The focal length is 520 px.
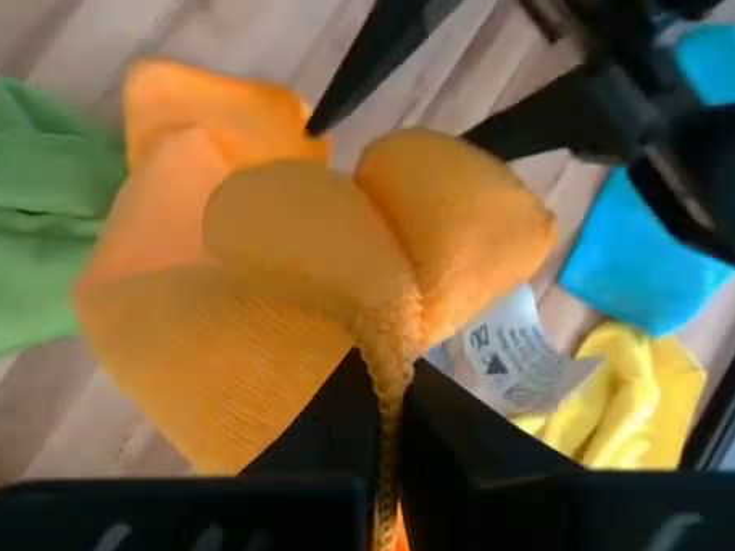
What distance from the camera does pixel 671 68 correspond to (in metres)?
0.16

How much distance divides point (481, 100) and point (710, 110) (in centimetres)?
27.4

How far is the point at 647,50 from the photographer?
158 millimetres

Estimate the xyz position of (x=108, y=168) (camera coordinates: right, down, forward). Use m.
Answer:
(-0.160, -0.066, 0.313)

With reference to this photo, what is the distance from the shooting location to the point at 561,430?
1.493 feet

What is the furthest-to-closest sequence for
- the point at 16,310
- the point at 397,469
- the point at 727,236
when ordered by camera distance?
the point at 16,310
the point at 727,236
the point at 397,469

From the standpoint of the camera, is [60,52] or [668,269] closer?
[60,52]

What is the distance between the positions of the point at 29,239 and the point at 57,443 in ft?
0.42

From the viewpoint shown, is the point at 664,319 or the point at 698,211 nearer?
the point at 698,211

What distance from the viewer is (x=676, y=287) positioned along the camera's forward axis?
0.46m

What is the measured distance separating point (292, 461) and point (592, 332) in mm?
464

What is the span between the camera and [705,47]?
18.40 inches

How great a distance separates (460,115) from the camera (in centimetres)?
41.3

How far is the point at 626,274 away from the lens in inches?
18.37

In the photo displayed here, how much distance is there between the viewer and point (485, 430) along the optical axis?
2.73 inches

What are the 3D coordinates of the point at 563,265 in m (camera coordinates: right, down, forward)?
(0.167, -0.009, 0.460)

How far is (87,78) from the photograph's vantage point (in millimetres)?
312

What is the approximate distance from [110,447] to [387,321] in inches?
11.90

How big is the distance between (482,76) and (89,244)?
314mm

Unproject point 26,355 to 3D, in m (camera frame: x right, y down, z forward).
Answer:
(-0.209, 0.049, 0.305)

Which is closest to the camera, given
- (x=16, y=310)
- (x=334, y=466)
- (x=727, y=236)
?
(x=334, y=466)

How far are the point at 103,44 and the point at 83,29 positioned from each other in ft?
0.05

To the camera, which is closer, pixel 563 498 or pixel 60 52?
pixel 563 498
